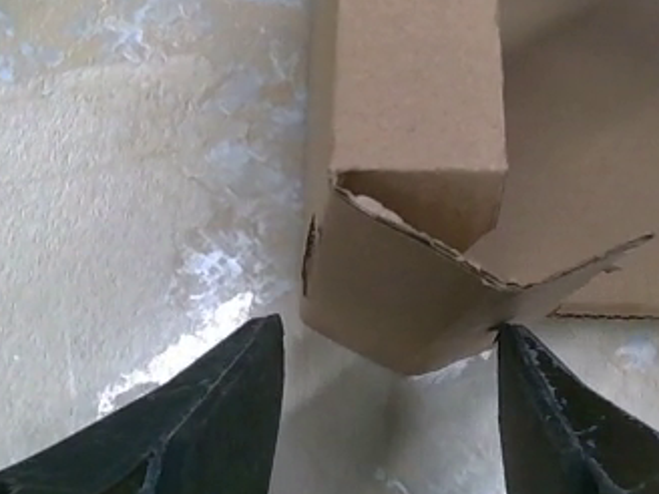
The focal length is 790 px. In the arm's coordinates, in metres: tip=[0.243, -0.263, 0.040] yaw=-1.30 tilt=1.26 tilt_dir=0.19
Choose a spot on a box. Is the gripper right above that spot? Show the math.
Box: pixel (543, 137)
Going straight down, the gripper lands at: (389, 342)
Gap right in the picture ≈ 0.046 m
Gap up in the picture ≈ 0.065 m
Picture right, in the arm's axes = (cos(yaw), sin(yaw)) = (cos(-1.30), sin(-1.30)) = (0.267, -0.964)
Picture up, in the arm's axes = (-sin(yaw), cos(yaw)) = (0.964, 0.267)
Move = gap right × picture right + gap up × picture up = 0.046 × (0.267, -0.964) + 0.065 × (0.964, 0.267) = (0.075, -0.027) m
New position = tip + move = (0.243, -0.263) + (0.075, -0.027) = (0.318, -0.290) m
Distance to move = √(0.075² + (-0.027)²) = 0.080 m
Lined up (within 0.02 m)? 0.080 ≥ 0.02, so no
